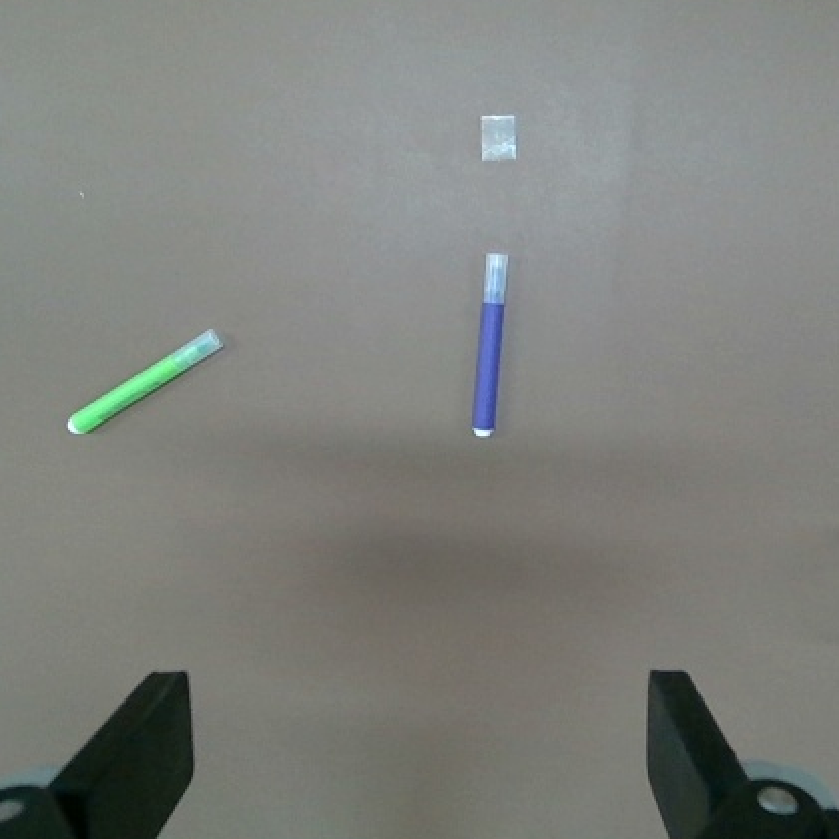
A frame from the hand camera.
Vertical misalignment, gripper frame, to the purple pen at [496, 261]: how much and which way? (in cm) Answer in JSON. Use signs: + is down.
Answer: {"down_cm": -12.3}
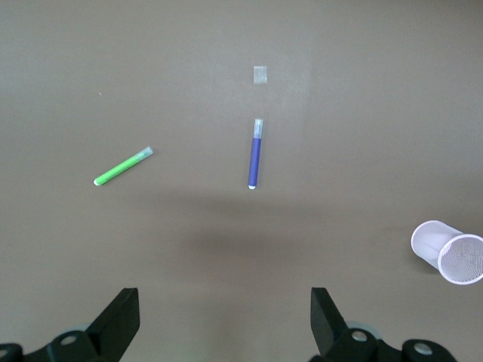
Vertical misalignment, gripper frame, to the purple pen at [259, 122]: how much and which way? (in cm) Answer in JSON. Count down as positive.
Answer: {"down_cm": -14.3}
